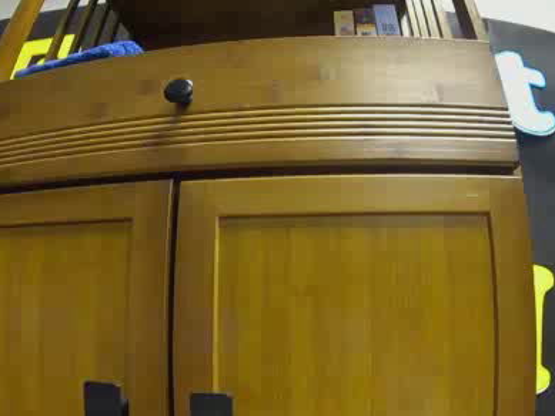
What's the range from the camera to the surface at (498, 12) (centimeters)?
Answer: It's 132.1 centimeters away.
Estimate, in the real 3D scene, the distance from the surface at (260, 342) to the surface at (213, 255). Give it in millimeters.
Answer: The distance is about 80 millimeters.
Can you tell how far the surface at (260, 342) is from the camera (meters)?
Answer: Maybe 0.308 meters.
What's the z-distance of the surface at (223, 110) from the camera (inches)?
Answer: Estimated at 14.9 inches.
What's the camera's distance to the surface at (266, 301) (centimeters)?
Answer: I'd estimate 31.8 centimeters.
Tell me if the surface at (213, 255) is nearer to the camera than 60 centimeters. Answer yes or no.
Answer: yes
